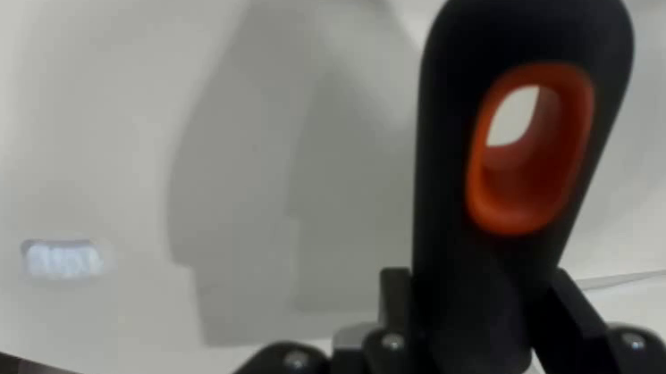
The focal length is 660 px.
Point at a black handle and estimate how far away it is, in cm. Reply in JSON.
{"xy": [531, 29], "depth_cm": 9.9}
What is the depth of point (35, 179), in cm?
26.6
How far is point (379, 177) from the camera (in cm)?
28.6
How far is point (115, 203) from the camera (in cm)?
27.9
